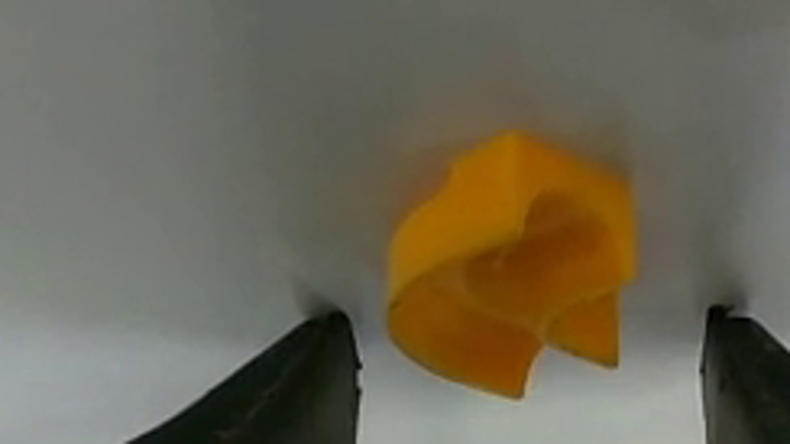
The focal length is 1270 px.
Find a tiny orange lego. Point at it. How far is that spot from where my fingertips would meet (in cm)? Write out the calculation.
Where the fingertips would meet: at (524, 335), depth: about 14.9 cm
Tiny orange lego: at (509, 260), depth: about 11.8 cm
Forward = object depth - fingertip depth = 11.8 - 14.9 = -3.1 cm
Right of the fingertips: about 0.0 cm
Down from the fingertips: about -1.1 cm
Straight-line distance = sqrt(forward^2 + right^2 + down^2) = sqrt((-3.1)^2 + 0.0^2 + (-1.1)^2) = 3.3 cm
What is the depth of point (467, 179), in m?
0.11
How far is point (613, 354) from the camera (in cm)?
13.5
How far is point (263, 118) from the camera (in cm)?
10.4
